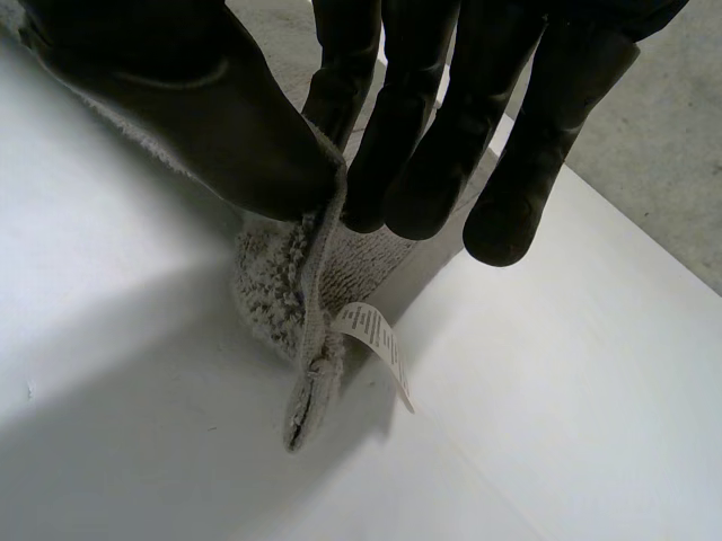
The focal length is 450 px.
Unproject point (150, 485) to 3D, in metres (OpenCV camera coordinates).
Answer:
(-0.053, 0.057, 0.114)

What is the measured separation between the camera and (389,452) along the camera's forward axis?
15.5 centimetres

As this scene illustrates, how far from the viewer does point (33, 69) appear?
0.608ft

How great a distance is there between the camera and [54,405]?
115mm

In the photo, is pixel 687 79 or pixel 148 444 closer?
pixel 148 444

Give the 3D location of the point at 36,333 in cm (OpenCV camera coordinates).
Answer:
(-9.0, 1.9, 12.4)

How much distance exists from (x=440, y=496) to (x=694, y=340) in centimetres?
35.4

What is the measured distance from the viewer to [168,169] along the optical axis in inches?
7.35

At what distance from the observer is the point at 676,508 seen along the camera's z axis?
0.219 metres

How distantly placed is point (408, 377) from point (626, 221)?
51.2 centimetres

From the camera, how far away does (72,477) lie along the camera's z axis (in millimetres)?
108

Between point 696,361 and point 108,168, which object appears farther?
point 696,361

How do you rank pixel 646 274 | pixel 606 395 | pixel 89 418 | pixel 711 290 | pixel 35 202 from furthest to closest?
pixel 711 290 > pixel 646 274 > pixel 606 395 > pixel 35 202 > pixel 89 418

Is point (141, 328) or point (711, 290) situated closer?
point (141, 328)

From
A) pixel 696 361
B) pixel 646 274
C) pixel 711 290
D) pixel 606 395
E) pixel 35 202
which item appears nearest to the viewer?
pixel 35 202

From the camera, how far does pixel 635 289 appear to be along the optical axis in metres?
0.398

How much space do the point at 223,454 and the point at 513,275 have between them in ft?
0.726

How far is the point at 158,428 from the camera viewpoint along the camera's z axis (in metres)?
0.123

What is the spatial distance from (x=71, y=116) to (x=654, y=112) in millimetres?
616

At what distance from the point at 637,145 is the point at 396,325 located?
528 mm

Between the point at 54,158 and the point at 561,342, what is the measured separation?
0.269 meters

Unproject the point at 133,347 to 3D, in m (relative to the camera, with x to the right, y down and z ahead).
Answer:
(-0.067, 0.024, 0.134)

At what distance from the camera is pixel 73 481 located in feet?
0.351
